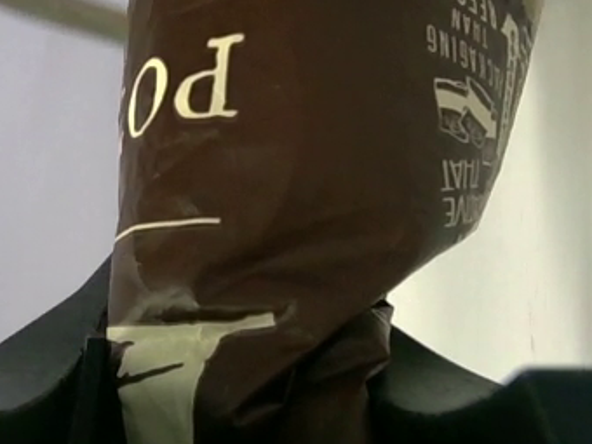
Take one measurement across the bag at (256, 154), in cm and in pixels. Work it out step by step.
Real size ≈ 5.7 cm
Edge pixels: (122, 147), (499, 169)
Apparent size = √((499 − 122)² + (169 − 147)²) = 378 px
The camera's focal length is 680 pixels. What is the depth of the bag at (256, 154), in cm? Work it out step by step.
Distance = focal length × real size / apparent size = 680 × 5.7 / 378 = 10.3 cm
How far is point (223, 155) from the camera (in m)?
0.091
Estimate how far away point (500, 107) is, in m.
0.105
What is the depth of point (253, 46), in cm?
9.5
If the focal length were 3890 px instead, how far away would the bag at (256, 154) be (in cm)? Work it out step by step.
Distance = focal length × real size / apparent size = 3890 × 5.7 / 378 = 58.7 cm
